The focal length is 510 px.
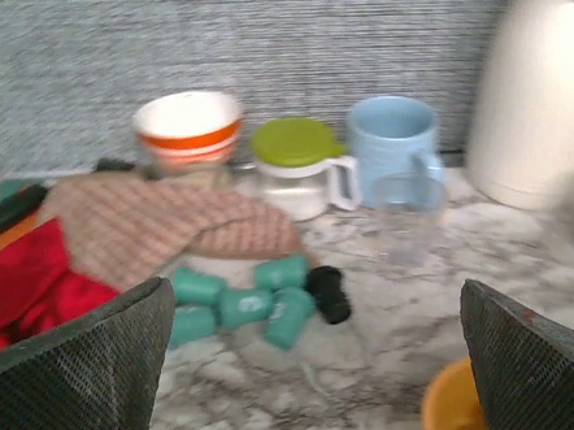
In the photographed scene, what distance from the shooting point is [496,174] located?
52.0 centimetres

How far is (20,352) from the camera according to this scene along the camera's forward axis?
94mm

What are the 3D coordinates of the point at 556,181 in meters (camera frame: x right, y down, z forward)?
(0.270, -0.034, 0.492)

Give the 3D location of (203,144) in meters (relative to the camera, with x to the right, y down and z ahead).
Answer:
(-0.085, -0.072, 0.531)

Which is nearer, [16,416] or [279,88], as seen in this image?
[16,416]

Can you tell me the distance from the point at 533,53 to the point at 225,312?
0.348 m

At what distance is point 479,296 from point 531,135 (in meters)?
0.404

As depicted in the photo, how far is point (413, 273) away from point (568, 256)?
0.500 feet

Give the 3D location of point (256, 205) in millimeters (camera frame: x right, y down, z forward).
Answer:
(-28, -8, 479)

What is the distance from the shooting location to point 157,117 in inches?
22.83

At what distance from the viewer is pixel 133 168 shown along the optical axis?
519 millimetres

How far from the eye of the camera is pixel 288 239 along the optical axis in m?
0.487

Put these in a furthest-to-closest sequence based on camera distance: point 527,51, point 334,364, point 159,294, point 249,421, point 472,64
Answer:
1. point 472,64
2. point 527,51
3. point 334,364
4. point 249,421
5. point 159,294

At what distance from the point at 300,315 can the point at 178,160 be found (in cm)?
22.6

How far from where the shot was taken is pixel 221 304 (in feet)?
1.358

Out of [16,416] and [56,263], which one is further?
[56,263]

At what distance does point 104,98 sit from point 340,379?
1.434ft

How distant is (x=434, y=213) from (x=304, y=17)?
265 mm

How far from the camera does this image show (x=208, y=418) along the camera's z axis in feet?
1.200

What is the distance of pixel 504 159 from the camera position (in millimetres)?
506

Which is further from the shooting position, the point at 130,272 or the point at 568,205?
the point at 568,205

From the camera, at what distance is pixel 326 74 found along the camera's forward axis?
0.602m

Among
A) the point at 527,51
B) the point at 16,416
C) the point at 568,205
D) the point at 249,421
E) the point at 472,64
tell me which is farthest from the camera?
the point at 472,64
